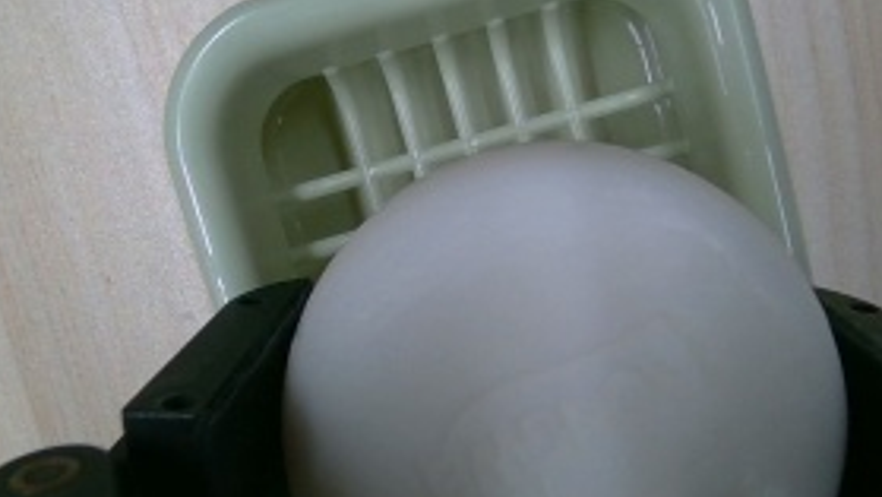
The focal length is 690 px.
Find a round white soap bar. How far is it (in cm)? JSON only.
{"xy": [567, 394], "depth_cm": 6.3}
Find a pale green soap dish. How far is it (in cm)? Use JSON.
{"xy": [554, 26], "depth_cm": 10.9}
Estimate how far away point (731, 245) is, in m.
0.065
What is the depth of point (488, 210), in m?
0.065
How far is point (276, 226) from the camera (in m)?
0.106
